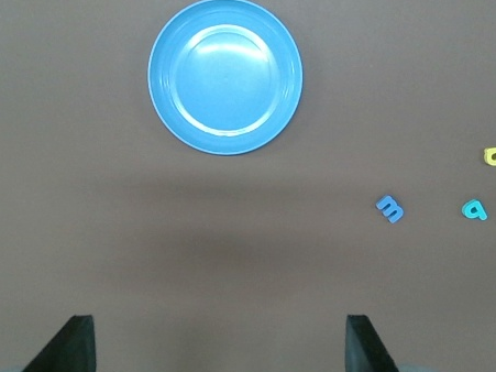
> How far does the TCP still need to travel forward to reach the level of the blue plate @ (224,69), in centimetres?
Approximately 40.9 cm
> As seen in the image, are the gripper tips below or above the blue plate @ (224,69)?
Below
